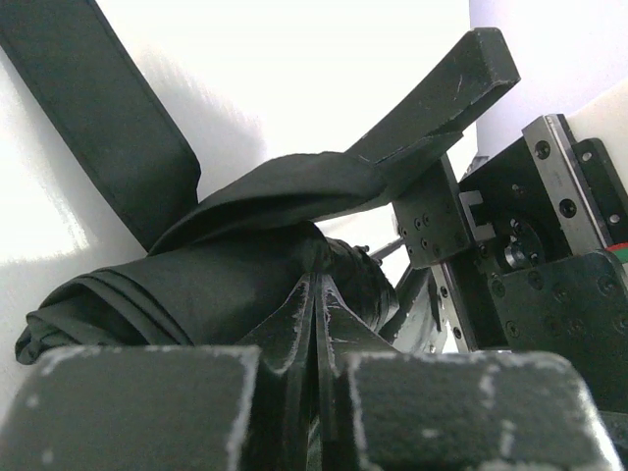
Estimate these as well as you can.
From the camera, how far is the spot at pixel (520, 118)? Tell me briefly.

The range from the camera to the spot at pixel (520, 118) is 660 millimetres.

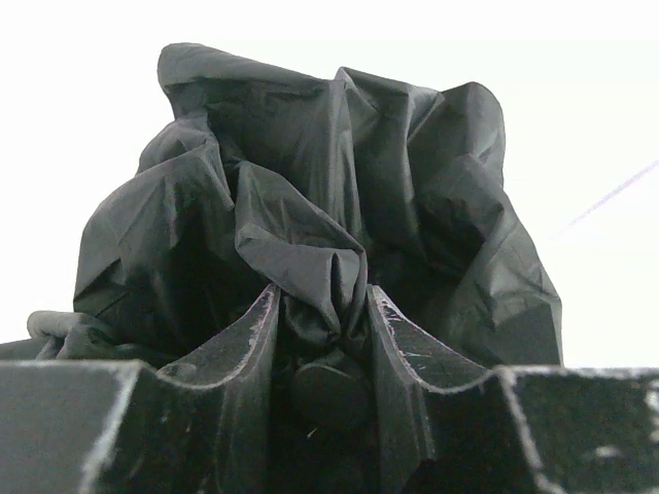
From the camera, how far is the spot at pixel (28, 212)? Tell me briefly.

The range from the camera to the spot at pixel (28, 212) is 497 millimetres.

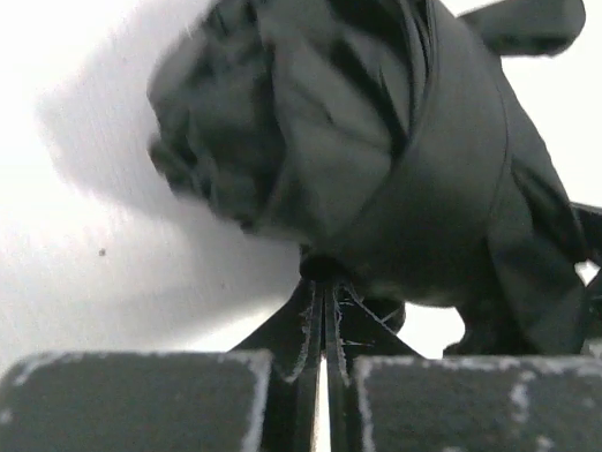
From the camera, how far is the spot at pixel (441, 74)? Tell me briefly.

The range from the camera to the spot at pixel (441, 74) is 94 millimetres.

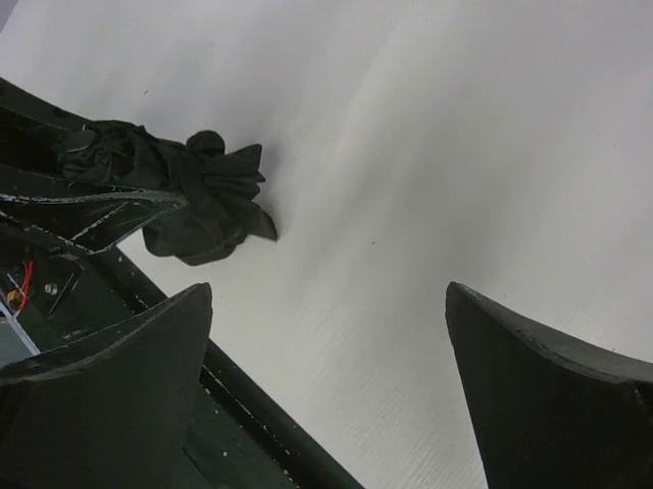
From the camera, how far is the spot at pixel (61, 416)? Tell me briefly.

The range from the camera to the spot at pixel (61, 416) is 69 millimetres.

